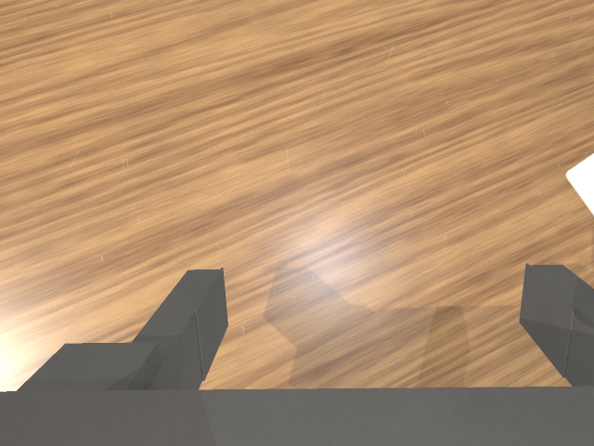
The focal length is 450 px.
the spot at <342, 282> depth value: 208 millimeters
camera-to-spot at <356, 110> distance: 228 millimeters
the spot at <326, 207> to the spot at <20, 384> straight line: 145 millimeters
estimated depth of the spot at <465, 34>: 244 millimeters
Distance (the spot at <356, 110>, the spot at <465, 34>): 79 millimeters
